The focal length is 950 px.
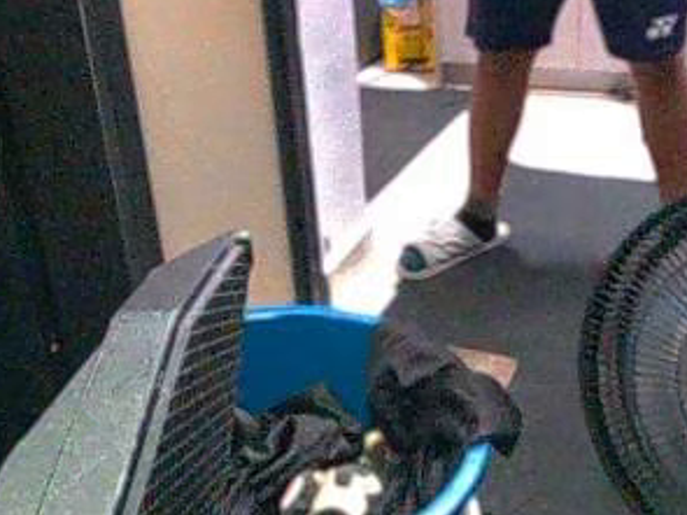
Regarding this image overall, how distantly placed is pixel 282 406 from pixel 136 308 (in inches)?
29.11

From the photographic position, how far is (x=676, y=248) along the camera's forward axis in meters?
0.756

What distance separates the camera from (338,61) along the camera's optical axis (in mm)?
1601

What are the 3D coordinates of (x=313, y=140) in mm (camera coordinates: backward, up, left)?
(-1575, 196, 50)

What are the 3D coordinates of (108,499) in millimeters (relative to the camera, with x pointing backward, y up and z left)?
(-75, -18, 18)

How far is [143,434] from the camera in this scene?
0.264 feet

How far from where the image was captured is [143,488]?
0.254 ft

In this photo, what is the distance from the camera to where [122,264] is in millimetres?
864

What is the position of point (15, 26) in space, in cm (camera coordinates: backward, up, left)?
(-69.3, 17.0, 24.2)

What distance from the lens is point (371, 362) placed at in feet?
2.612

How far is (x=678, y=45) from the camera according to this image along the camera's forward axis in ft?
4.978

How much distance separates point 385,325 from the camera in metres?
0.799

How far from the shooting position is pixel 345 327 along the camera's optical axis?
81.1 cm
